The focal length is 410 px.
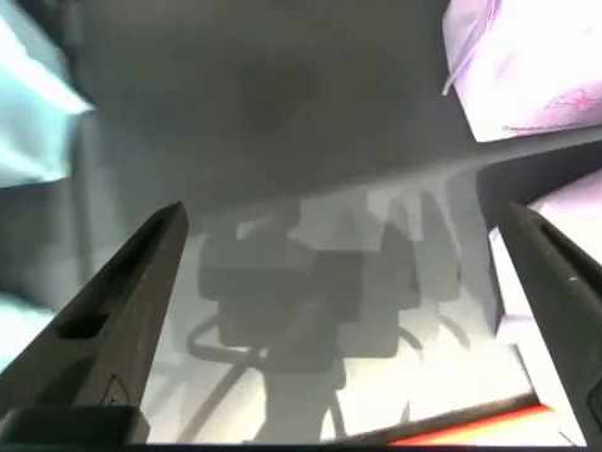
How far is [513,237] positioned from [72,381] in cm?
11.0

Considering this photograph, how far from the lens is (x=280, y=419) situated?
0.659ft

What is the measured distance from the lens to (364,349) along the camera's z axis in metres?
0.209

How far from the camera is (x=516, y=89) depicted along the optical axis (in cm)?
18.4

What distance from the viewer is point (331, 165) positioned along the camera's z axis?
0.239 m

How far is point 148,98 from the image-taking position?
25.8 cm

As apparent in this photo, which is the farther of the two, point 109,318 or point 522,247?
point 522,247

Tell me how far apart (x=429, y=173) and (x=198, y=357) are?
0.526ft

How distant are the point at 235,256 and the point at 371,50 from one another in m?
0.153

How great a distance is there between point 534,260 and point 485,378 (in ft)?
0.404

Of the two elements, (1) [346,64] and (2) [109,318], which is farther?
(1) [346,64]

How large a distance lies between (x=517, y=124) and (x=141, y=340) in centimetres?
20.8

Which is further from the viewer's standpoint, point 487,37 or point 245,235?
point 245,235

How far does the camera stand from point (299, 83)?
256 mm

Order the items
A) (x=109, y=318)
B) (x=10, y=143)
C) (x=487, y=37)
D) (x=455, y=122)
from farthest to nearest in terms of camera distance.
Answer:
(x=455, y=122) → (x=10, y=143) → (x=487, y=37) → (x=109, y=318)

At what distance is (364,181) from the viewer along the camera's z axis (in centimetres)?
23.6

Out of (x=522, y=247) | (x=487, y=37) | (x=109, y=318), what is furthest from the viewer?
(x=487, y=37)

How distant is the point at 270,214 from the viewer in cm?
23.3

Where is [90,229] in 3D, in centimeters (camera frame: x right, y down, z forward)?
(-11.8, 0.2, 23.6)

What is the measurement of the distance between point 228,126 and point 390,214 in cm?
10.9

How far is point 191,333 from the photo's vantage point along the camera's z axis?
216 millimetres

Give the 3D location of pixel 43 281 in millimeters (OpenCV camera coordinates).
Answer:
(-139, 30, 226)

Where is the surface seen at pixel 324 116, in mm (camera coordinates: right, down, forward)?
(14, -66, 249)
